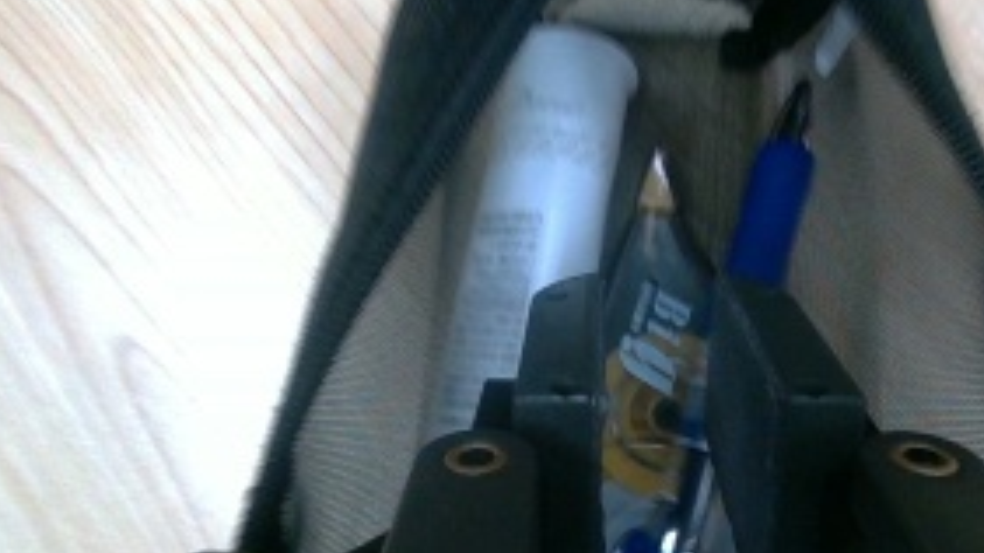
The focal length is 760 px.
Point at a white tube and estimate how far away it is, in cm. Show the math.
Position in the image: (530, 218)
Endpoints: (451, 224), (598, 256)
Size in pixels = √((598 − 451)² + (256 − 224)²) = 150 px
Real size ≈ 2.8 cm
Distance = focal length × real size ÷ size in pixels = 760 × 2.8 ÷ 150 = 14.2 cm
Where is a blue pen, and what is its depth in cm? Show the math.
Position in the image: (768, 194)
Endpoints: (750, 175), (808, 190)
Size in pixels = √((808 − 750)² + (190 − 175)²) = 60 px
Real size ≈ 1.1 cm
Distance = focal length × real size ÷ size in pixels = 760 × 1.1 ÷ 60 = 13.9 cm
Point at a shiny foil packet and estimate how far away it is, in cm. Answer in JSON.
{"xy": [646, 362], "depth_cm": 12.6}
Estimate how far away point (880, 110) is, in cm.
16.2
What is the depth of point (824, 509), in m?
0.077
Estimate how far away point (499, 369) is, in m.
0.110
